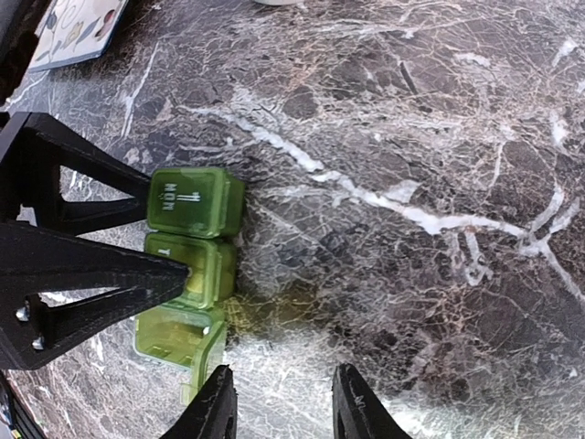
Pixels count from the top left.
Is pixel (332, 275) in excess of 11 in from the lens?
nope

What's the additional depth of pixel (253, 25) compared with pixel (161, 306)? (in inches) Tell me briefly.
Just about 0.9 in.

Estimate, in the real 3D scene, the distance from pixel (164, 263) to pixel (161, 306). (in inches) Answer in a sentence.
It comes to 1.1 in.

More than 7.6 in between the camera and pixel (460, 135)?
nope

Between pixel (101, 387) and pixel (164, 263), which is at greater depth? Answer in a sentence.
Pixel (101, 387) lies farther out.

From this vantage point, how far off is pixel (65, 114)? (in inches) Answer in a sentence.
It's roughly 8.8 in from the lens.

Give the 3D distance separating pixel (460, 135) and pixel (65, 114). (in inches) Answer in a sentence.
It comes to 11.7 in.

